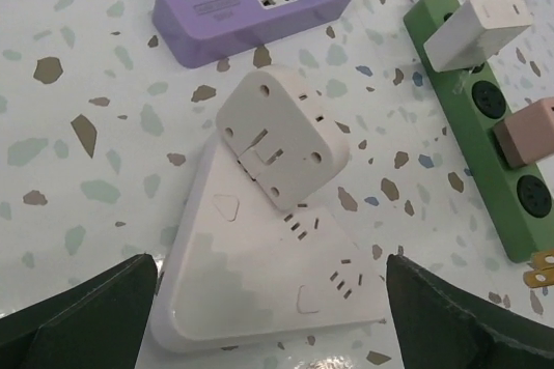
Q: If an ultrasonic sensor beside the lens pinged both, which echo would return first: the green power strip @ column 482, row 140 or the white triangular socket block @ column 265, row 264?
A: The white triangular socket block.
Q: Cropping away the half of the image with the green power strip @ column 482, row 140, which half would be kept, right or left?
A: Left.
Q: In a nearest-first ordering of the green power strip @ column 482, row 140 and the white triangular socket block @ column 265, row 264 by distance from the camera, would placing the white triangular socket block @ column 265, row 264 first be wrong or correct?
A: Correct.
Q: After rotating the photo 90 degrees counterclockwise, is the purple power strip @ column 245, row 1 higher or lower than the green power strip @ column 482, row 140?
A: Lower.
